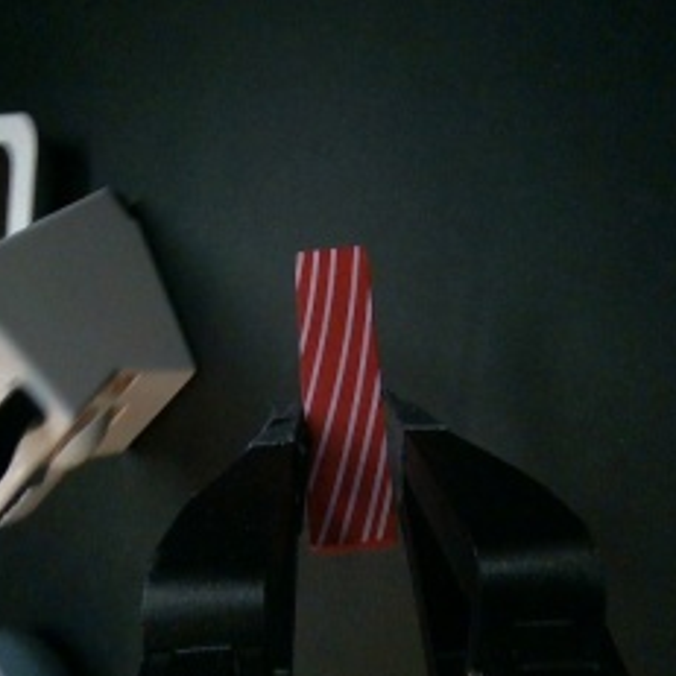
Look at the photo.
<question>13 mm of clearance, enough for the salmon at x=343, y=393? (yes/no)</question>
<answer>no</answer>
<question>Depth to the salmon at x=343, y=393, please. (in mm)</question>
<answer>132 mm</answer>
